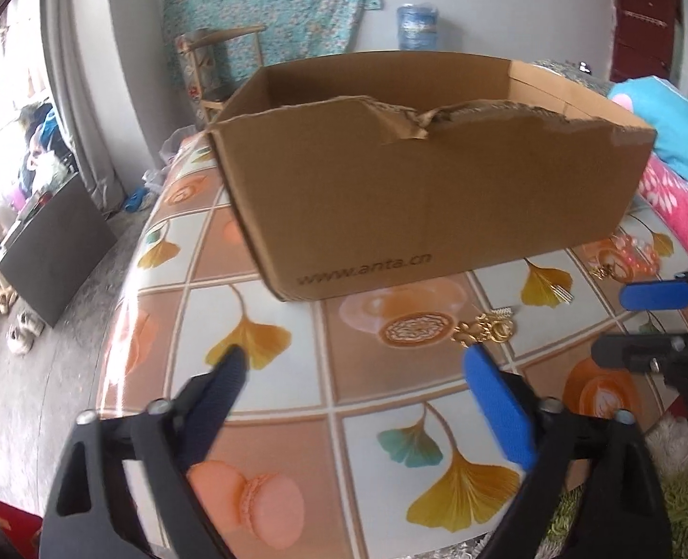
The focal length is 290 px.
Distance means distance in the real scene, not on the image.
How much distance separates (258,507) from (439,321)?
0.452ft

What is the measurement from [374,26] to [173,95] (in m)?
1.321

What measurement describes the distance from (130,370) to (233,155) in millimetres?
155

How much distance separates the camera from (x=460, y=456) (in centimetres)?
10.9

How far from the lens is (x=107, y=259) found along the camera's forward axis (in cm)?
99.9

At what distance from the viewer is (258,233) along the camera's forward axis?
0.132m

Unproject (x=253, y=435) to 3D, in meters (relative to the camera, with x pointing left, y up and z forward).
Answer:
(0.046, -0.077, 0.126)

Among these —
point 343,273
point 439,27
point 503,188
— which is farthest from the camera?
point 439,27

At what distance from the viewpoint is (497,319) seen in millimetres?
154

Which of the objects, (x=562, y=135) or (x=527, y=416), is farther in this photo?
(x=562, y=135)

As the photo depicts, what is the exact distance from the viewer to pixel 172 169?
0.383 meters

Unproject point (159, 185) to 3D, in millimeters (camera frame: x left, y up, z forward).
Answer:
(903, 442, 1163)

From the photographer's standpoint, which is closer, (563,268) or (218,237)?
(563,268)

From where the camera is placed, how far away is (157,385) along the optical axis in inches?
5.66

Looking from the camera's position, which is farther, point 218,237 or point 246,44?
point 246,44

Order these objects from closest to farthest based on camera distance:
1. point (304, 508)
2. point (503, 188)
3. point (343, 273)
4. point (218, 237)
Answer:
1. point (304, 508)
2. point (503, 188)
3. point (343, 273)
4. point (218, 237)

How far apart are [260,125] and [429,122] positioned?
0.209ft

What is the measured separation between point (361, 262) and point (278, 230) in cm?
4.9

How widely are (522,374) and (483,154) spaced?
11.4 cm

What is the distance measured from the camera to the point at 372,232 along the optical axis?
0.142 metres

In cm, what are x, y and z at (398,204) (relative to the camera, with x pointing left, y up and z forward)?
(-2.5, 3.5, 13.0)

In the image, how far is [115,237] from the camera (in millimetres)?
1066

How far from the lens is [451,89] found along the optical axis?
273 mm
